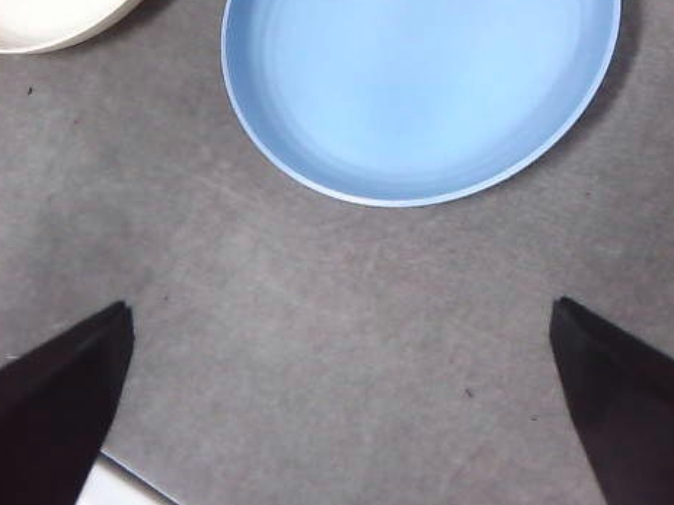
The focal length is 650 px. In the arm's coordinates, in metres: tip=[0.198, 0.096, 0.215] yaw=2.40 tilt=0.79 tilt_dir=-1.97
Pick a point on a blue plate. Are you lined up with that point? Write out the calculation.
Blue plate: at (421, 21)
Going straight down, the gripper lands at: (477, 378)
Error right in the image ≈ -0.017 m
Error up in the image ≈ 0.181 m
Image right, in the arm's axes = (cos(yaw), sin(yaw)) = (cos(2.40), sin(2.40)) = (-0.737, 0.675)
Image up, in the arm's axes = (-sin(yaw), cos(yaw)) = (-0.675, -0.737)
Move = error right × image right + error up × image up = -0.017 × (-0.737, 0.675) + 0.181 × (-0.675, -0.737) = (-0.110, -0.145) m
Target = tip + move = (0.198, 0.096) + (-0.110, -0.145) = (0.088, -0.049) m
Length of the move = √((-0.110)² + (-0.145)²) = 0.182 m
Lined up (within 0.02 m)? 0.182 ≥ 0.02, so no
